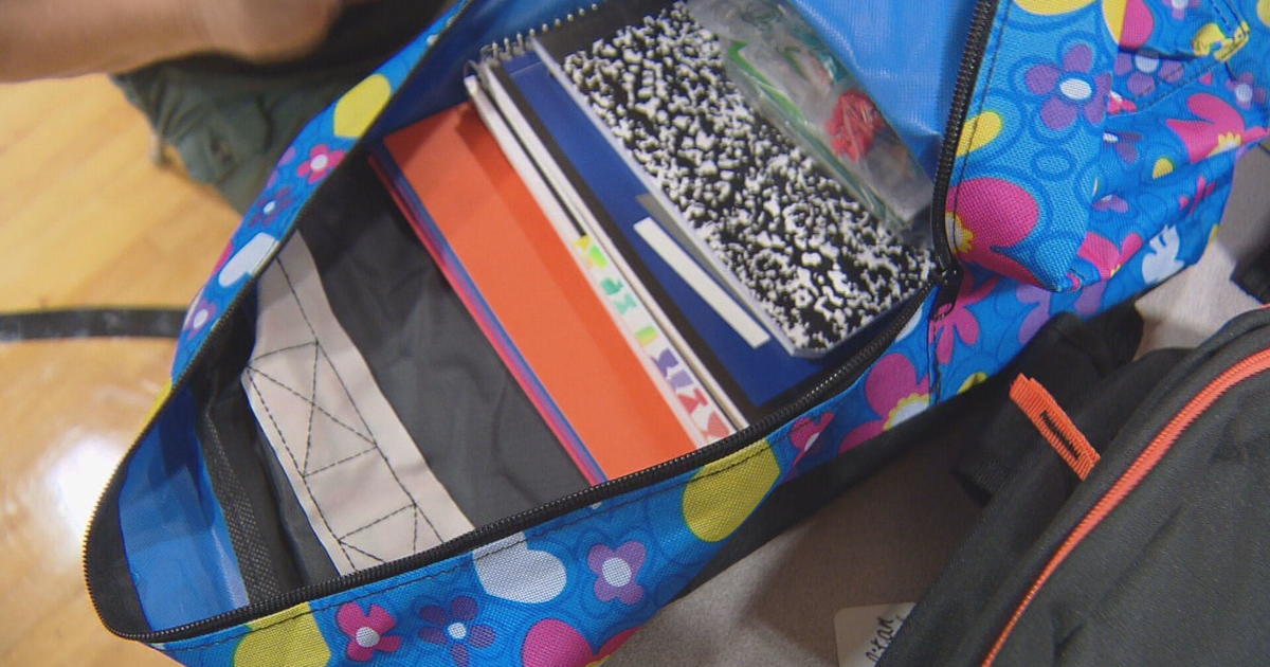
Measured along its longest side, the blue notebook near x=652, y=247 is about 0.268m.
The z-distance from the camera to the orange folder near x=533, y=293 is 0.774m.
